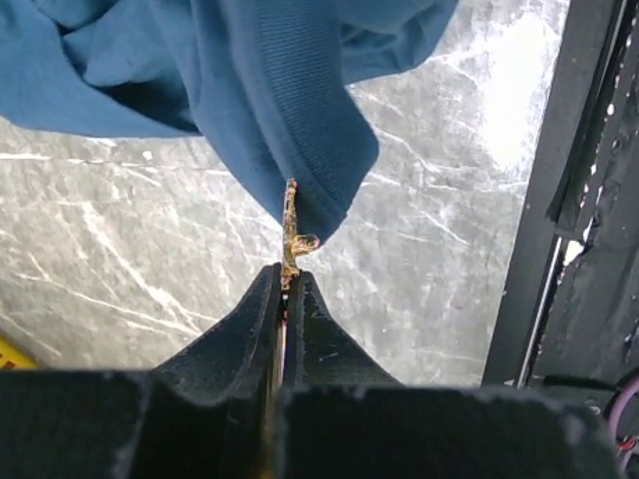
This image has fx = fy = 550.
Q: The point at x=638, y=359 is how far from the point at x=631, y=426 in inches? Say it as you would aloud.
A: three inches
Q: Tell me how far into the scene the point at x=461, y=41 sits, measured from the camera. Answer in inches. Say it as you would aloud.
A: twelve inches
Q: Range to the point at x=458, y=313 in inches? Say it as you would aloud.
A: sixteen inches
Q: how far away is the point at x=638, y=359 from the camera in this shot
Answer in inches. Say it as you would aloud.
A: sixteen inches
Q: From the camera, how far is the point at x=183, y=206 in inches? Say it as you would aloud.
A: fifteen inches
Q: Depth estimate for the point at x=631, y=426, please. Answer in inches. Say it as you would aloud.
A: seventeen inches
